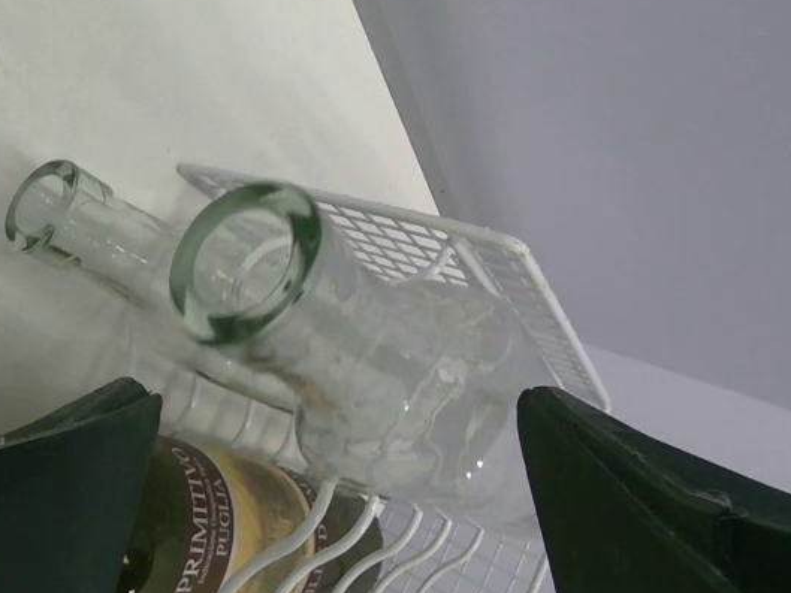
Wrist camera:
Lateral offset direction of the dark labelled bottle at pixel <219, 529> relative to the TCP: left or right?

Left

